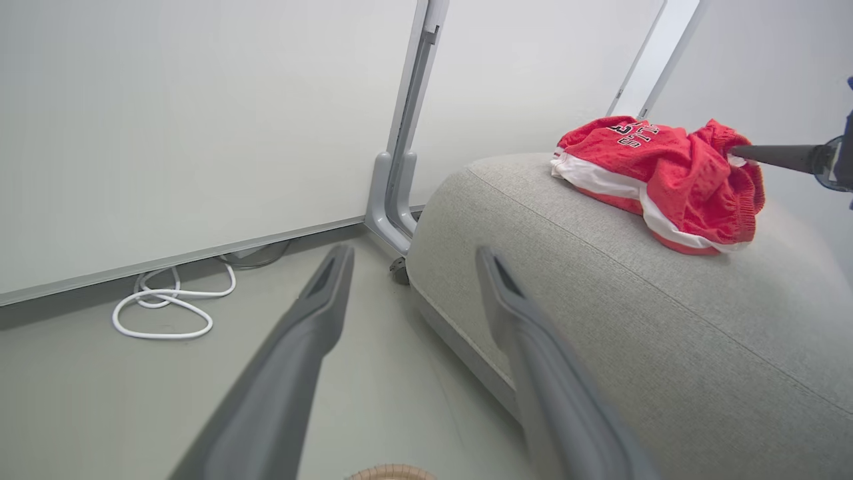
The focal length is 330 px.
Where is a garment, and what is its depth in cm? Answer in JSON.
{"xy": [662, 172], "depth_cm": 35.3}
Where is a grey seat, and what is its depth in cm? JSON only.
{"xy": [709, 337], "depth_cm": 28.5}
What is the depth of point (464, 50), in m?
0.703
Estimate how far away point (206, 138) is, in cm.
47.2
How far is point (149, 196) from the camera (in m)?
0.461
